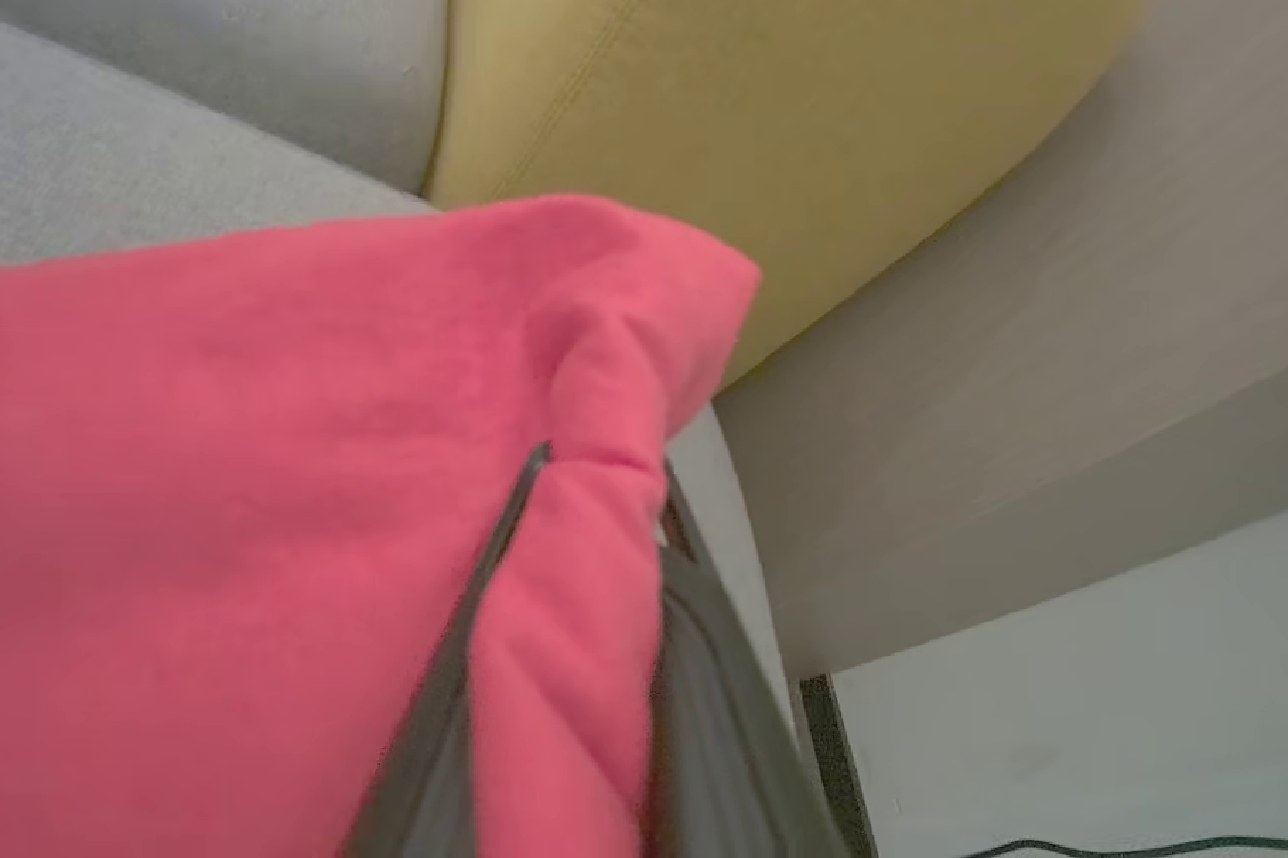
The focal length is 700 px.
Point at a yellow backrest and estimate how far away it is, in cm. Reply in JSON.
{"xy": [755, 26], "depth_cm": 35.6}
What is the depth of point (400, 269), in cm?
13.9
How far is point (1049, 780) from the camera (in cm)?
62.3
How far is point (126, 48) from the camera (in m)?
0.37
